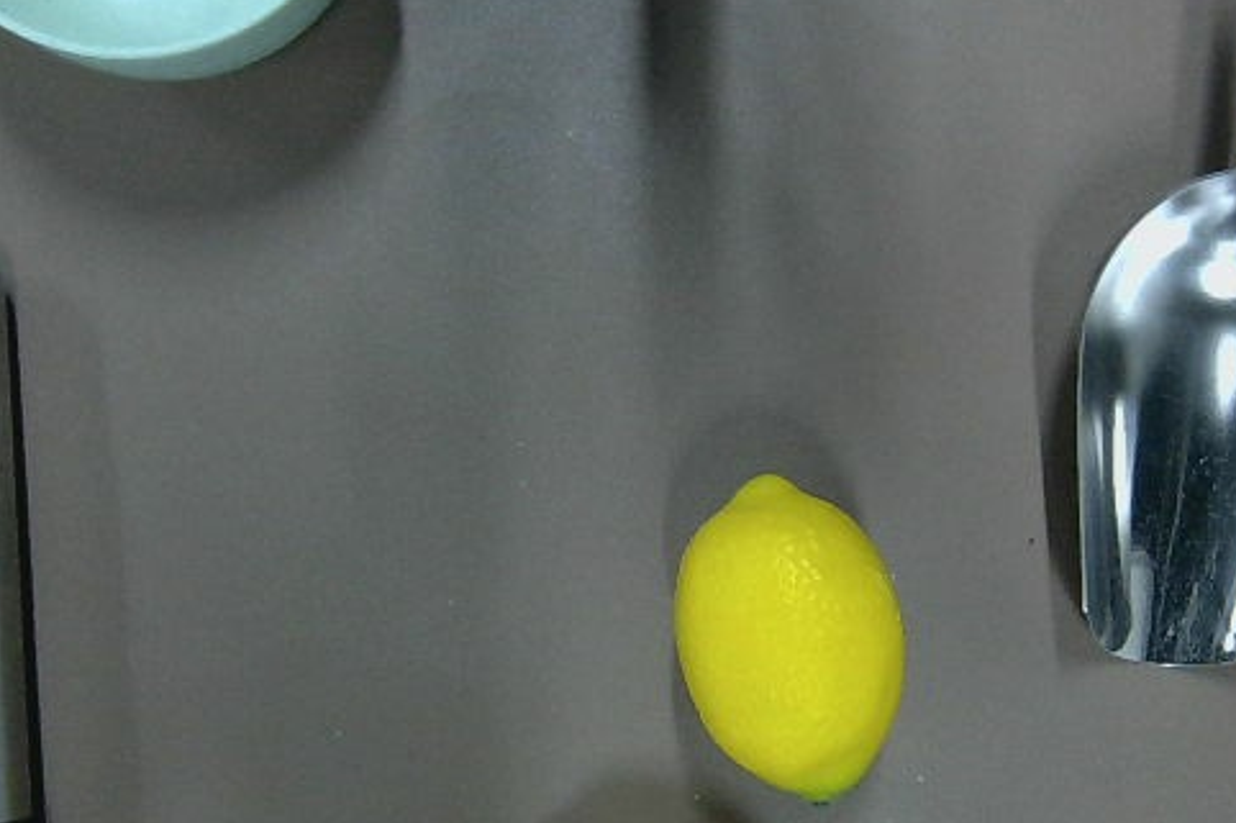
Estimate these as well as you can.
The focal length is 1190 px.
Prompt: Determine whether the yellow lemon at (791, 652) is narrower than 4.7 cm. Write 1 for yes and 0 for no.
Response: 0

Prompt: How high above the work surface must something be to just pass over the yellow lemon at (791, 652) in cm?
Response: 6.1

